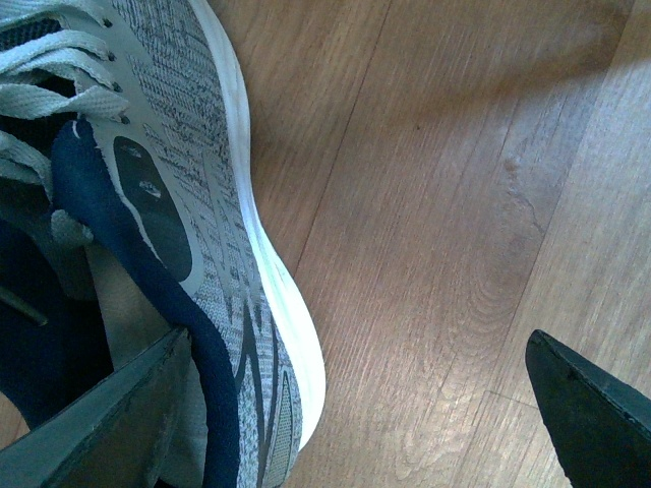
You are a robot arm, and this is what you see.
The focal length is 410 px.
What lateral offset do the fingertips have to make up to be aligned with the sneaker (cm)?
=> 5.4 to the left
camera view, up or down, to get the fingers pointed at the sneaker
=> up
How far must you still advance to be level with the sneaker (cm)?
=> 1.8
